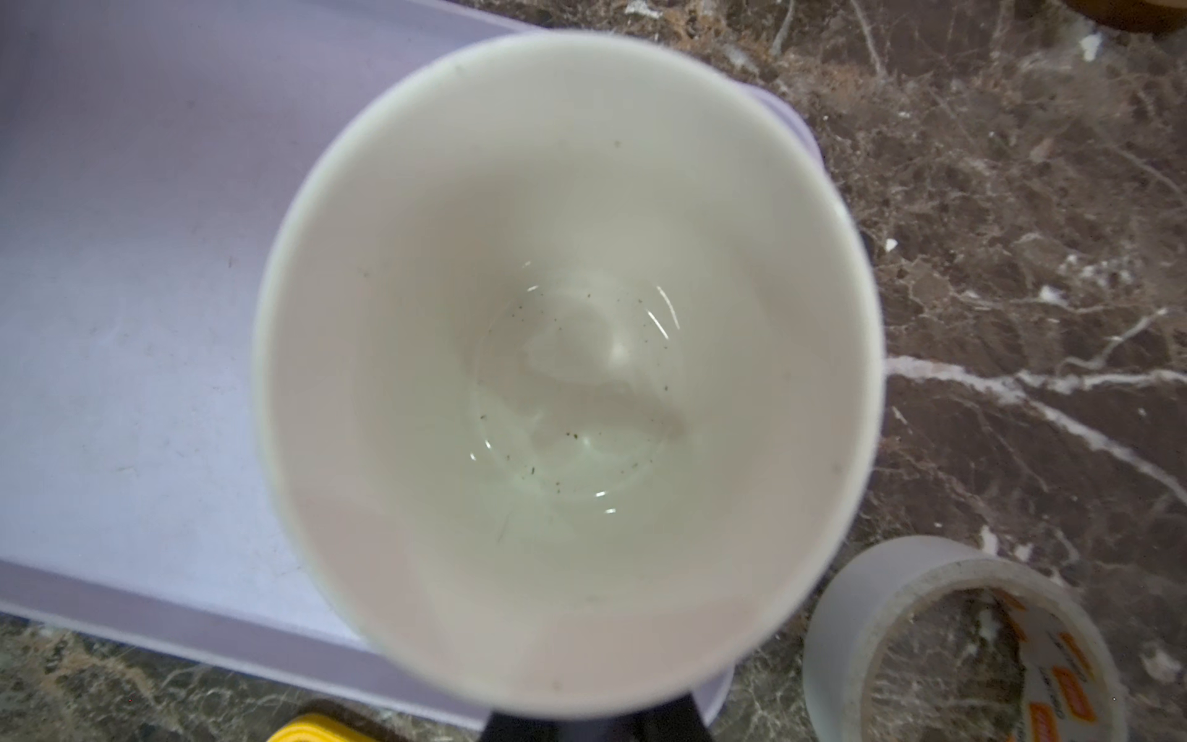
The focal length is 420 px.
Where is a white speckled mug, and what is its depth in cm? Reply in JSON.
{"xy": [570, 326], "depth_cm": 13.1}
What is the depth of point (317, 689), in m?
0.14
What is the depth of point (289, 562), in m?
0.15
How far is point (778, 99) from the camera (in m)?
0.17
